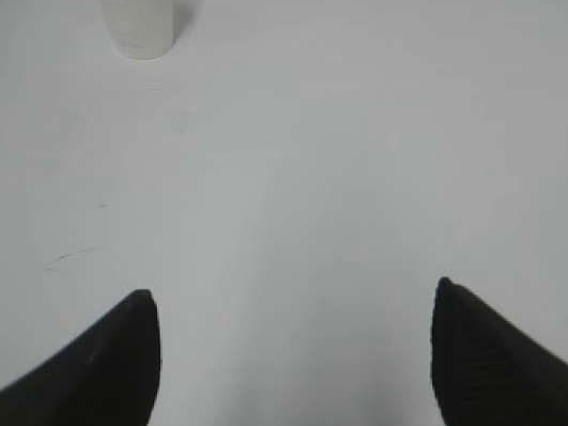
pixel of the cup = 136,11
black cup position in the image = Not in this picture.
